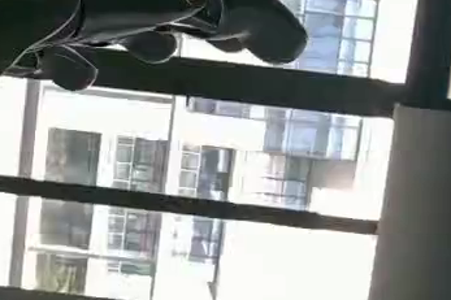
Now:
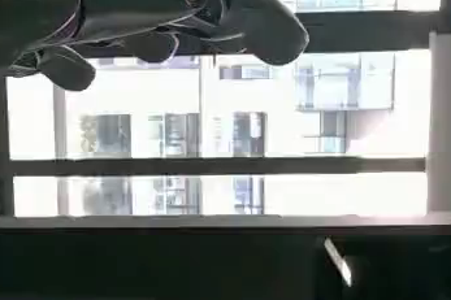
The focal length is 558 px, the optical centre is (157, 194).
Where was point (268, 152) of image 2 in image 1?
[232, 189]
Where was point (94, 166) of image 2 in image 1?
[55, 189]
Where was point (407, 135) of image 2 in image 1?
[365, 194]
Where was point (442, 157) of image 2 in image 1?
[392, 224]
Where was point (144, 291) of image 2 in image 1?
out of view
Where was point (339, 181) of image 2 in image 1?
[295, 235]
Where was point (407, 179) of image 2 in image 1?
[358, 242]
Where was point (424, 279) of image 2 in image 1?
out of view
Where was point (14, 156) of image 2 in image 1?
out of view
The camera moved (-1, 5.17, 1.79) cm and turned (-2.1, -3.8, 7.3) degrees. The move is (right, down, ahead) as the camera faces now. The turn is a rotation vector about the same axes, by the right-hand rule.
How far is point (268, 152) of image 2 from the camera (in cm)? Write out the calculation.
Same point in image 1: (232, 189)
Lens distortion: small
With the camera's turn undone = (232, 189) rotated by (2.1, 3.8, -7.3) degrees = (268, 156)
Parallax in y = 156 - 152 = 4 px, too small to triangulate
Depth by eye ≈ 256.0 cm
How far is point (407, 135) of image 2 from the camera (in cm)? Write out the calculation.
Same point in image 1: (365, 194)
Lens distortion: small
With the camera's turn undone = (365, 194) rotated by (2.1, 3.8, -7.3) degrees = (405, 144)
Parallax in y = 144 - 135 = 9 px, too small to triangulate
Depth by eye ≈ 245.0 cm
